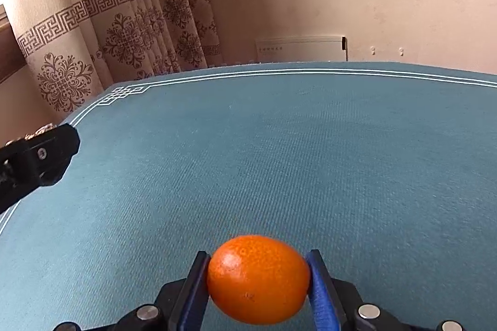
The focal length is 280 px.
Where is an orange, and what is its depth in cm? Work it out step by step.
Position in the image: (257, 275)
Edge pixels: (208, 269), (307, 290)
Apparent span = √((307 − 208)² + (290 − 269)²) = 101 px
Real span ≈ 3.6 cm
Distance from the camera = focal length × real span ÷ apparent span = 280 × 3.6 ÷ 101 = 10.0 cm
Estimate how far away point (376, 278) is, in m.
0.151
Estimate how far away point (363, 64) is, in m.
0.338
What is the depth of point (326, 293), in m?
0.083
